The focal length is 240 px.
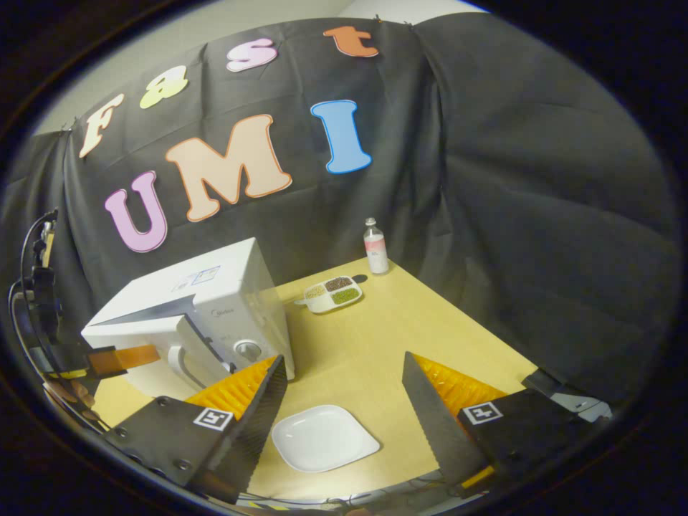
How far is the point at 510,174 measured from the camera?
513 mm

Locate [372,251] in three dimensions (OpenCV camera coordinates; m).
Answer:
(0.082, -0.020, 0.657)

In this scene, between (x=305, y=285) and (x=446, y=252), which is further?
(x=446, y=252)

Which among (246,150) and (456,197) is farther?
(456,197)

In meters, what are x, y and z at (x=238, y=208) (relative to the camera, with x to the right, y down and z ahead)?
(-0.333, -0.181, 0.655)

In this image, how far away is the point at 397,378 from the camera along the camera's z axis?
13.08 inches

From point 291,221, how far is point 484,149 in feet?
2.286

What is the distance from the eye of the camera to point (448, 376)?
9.7 cm

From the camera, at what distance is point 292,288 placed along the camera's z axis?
0.740 m

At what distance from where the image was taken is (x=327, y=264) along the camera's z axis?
81.1 centimetres

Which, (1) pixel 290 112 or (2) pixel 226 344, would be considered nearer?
(2) pixel 226 344

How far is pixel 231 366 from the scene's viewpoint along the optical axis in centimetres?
30.1

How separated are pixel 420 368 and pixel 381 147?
773mm

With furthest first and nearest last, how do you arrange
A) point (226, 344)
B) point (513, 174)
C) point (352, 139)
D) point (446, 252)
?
point (446, 252) → point (352, 139) → point (513, 174) → point (226, 344)

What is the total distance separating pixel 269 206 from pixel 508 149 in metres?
0.780

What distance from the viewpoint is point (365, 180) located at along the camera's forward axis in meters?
0.736

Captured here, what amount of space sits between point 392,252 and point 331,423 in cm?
69.0

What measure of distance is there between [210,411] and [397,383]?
0.343 meters

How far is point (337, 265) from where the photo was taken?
0.819m

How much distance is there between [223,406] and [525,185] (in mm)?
780

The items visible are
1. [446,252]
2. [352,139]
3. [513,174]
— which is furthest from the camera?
[446,252]

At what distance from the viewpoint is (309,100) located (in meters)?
0.579

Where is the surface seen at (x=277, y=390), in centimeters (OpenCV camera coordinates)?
(-3.9, 8.8, 10.9)
